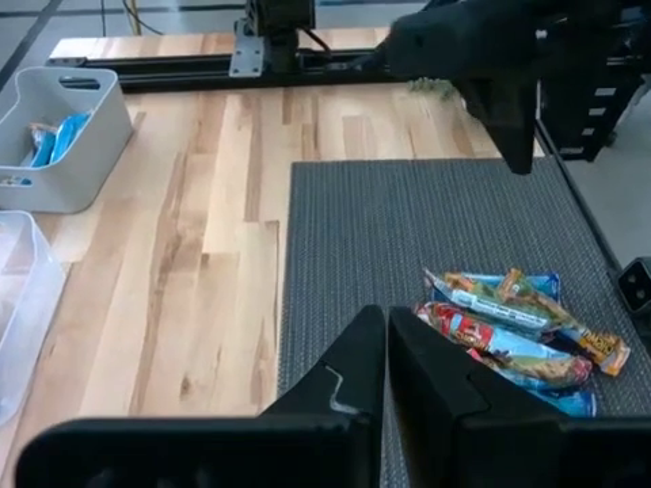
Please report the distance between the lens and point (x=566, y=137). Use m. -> Maybe 0.286 m.
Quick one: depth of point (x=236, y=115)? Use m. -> Roughly 0.660 m from the viewpoint.
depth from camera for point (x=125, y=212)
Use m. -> Estimated at 0.549 m.
